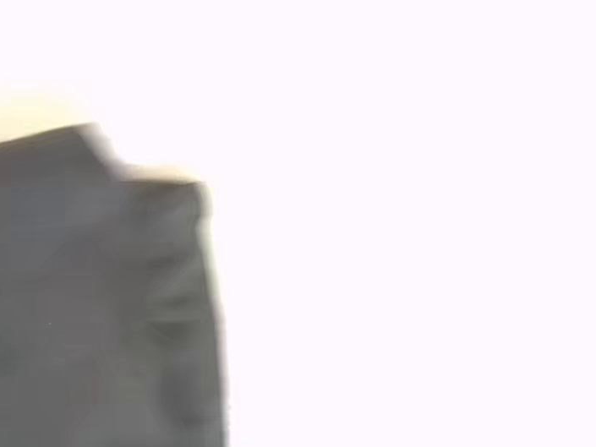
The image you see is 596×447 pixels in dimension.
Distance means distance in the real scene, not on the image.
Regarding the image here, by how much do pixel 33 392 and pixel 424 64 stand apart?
0.182 meters

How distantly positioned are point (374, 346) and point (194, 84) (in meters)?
0.121

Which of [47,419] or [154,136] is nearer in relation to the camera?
[47,419]

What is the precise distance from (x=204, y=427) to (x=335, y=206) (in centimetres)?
9.4

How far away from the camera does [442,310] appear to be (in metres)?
0.228

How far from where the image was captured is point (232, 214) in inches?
9.17

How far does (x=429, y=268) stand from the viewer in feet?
0.747

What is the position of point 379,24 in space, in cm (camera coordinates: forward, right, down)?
(22.6, 3.3, -7.4)

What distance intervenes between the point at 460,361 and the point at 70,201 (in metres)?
0.157

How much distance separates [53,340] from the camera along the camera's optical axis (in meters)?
0.207

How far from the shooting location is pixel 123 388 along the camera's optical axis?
208 mm

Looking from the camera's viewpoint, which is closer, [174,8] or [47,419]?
[47,419]

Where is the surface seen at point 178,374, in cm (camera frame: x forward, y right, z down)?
(21.5, -4.3, 5.2)

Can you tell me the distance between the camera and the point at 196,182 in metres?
0.230

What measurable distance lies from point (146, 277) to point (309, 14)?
4.44 inches

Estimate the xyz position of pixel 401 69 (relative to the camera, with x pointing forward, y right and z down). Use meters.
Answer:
(0.226, 0.042, -0.057)

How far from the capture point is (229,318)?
0.770ft

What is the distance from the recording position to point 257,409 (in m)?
0.235

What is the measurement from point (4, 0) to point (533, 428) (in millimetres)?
264

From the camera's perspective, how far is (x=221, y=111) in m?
0.232

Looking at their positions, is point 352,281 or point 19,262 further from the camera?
point 352,281
